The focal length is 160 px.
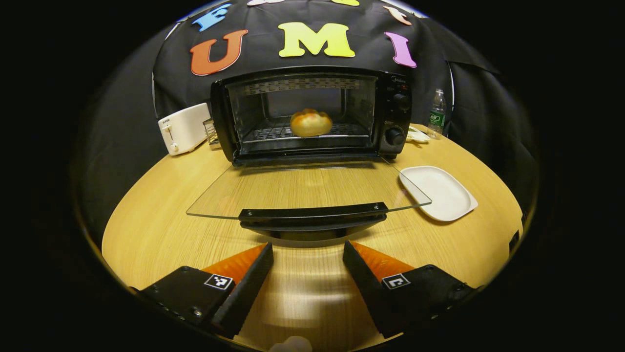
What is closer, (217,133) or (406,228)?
(406,228)

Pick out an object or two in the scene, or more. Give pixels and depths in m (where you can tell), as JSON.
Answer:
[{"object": "door handle", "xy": [312, 213]}, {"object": "round wooden table", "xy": [161, 215]}, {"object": "electric oven", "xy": [394, 117], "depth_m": 0.217}]

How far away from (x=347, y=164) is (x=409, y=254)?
0.20 m

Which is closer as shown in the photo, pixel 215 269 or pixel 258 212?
pixel 215 269

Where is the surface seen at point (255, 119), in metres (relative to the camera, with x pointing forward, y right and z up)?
(0.336, -0.133, 0.165)

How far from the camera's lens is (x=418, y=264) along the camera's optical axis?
0.367 ft

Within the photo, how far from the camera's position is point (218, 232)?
0.16 m

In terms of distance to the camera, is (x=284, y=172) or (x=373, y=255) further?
(x=284, y=172)

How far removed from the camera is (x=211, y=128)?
0.38 metres

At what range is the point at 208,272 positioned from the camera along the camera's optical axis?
0.07 meters

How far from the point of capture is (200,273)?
2.49 inches

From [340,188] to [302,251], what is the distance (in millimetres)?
118

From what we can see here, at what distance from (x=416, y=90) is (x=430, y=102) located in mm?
126

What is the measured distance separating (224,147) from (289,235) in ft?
0.72

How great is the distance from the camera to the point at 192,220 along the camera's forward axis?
176 mm

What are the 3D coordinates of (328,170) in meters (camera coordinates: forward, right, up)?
(0.266, 0.031, 0.016)

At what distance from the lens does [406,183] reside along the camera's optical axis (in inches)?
8.66

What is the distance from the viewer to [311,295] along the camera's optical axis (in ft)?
0.34
